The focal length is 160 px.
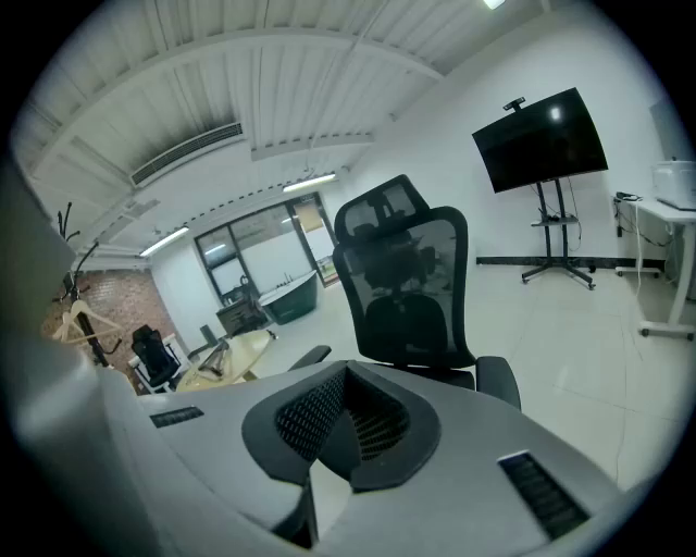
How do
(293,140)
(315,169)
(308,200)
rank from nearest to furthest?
(293,140) < (315,169) < (308,200)

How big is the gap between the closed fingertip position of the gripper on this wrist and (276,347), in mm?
4592

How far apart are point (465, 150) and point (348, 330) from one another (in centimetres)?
512.6

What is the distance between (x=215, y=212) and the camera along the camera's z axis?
5.595m

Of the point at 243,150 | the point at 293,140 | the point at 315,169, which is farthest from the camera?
the point at 315,169

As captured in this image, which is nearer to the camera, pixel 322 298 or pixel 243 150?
pixel 243 150

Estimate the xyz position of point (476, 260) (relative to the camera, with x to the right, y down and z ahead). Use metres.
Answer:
(3.690, -0.544, 3.794)

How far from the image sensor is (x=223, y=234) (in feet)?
20.730

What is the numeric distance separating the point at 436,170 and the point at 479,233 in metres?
2.062

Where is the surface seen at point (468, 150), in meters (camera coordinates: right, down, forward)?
(2.986, -3.067, 2.754)

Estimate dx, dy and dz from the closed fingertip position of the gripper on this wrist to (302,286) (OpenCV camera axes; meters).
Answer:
(-1.250, 0.149, 5.197)

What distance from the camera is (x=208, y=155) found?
7.611 ft

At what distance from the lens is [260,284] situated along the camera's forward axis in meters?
7.050

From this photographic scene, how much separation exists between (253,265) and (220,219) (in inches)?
101.60

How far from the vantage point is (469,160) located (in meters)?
2.863

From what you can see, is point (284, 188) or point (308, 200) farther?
point (308, 200)

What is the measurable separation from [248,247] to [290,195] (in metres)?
3.120

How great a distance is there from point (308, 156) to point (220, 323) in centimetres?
745.6

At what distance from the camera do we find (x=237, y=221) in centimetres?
651.6

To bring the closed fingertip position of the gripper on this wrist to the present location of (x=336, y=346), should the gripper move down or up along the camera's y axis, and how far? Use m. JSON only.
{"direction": "down", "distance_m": 1.274}

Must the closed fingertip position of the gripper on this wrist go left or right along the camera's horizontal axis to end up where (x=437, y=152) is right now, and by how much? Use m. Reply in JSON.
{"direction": "right", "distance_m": 2.573}

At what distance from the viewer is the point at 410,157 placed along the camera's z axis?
4167mm

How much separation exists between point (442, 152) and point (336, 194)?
5.145 m

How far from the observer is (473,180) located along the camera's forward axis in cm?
301.7

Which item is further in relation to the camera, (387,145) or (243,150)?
(387,145)

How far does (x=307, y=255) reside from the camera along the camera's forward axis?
779.1cm

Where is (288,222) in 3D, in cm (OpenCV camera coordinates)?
(-248.4, -272.4, 738.6)
